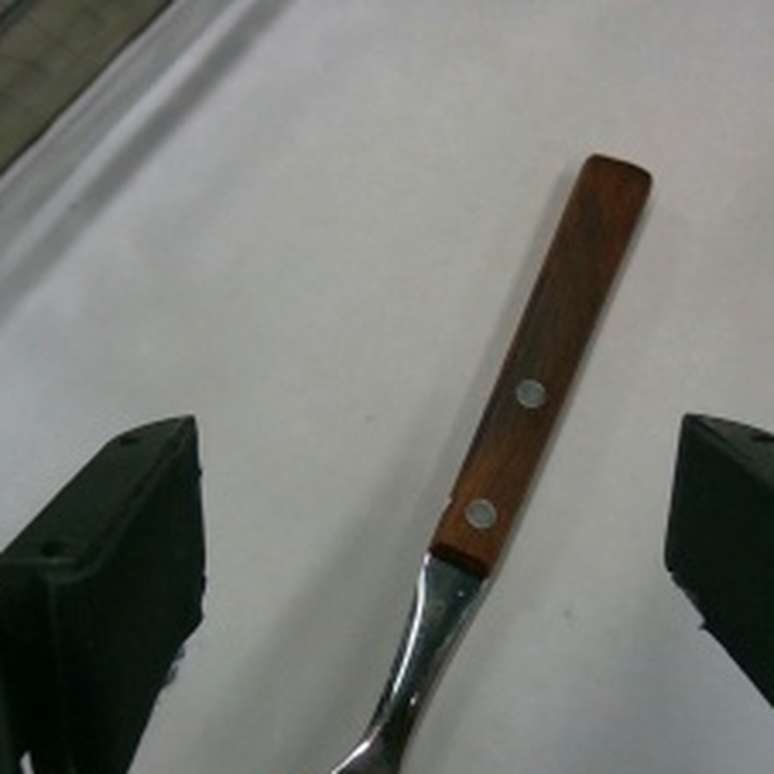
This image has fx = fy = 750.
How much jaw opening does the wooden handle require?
Approx. 14mm.
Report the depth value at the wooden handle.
Approx. 166mm.
